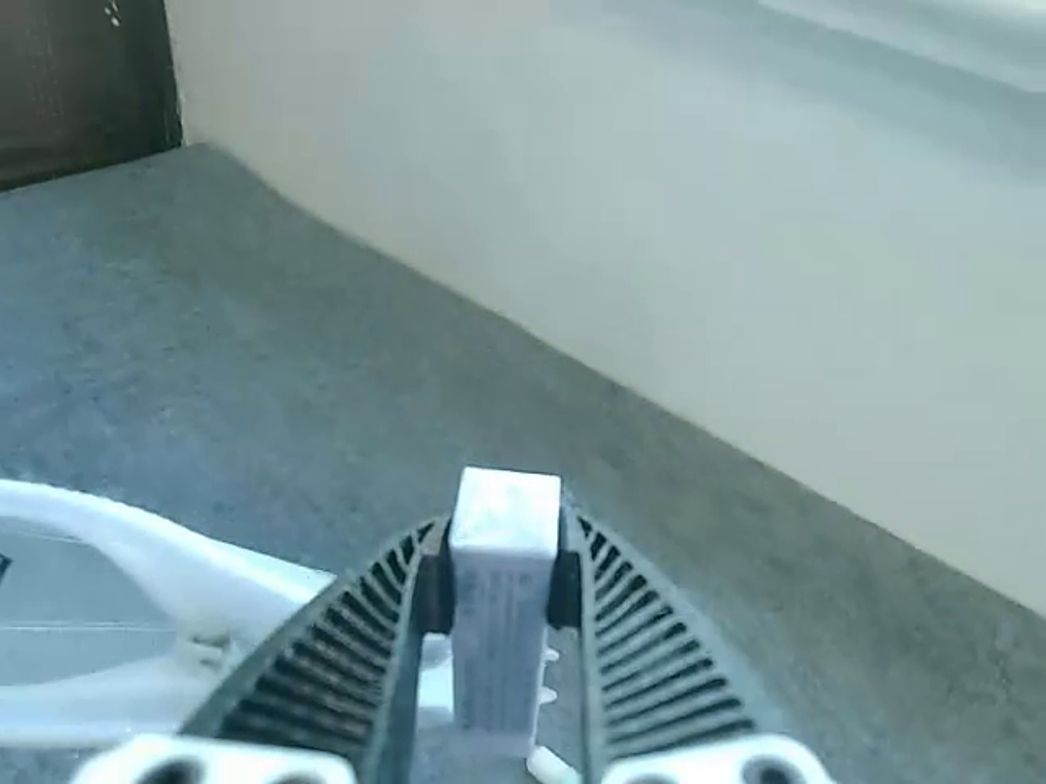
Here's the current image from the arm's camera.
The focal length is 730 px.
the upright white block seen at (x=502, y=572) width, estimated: 1.6 cm
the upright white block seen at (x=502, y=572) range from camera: 12.3 cm
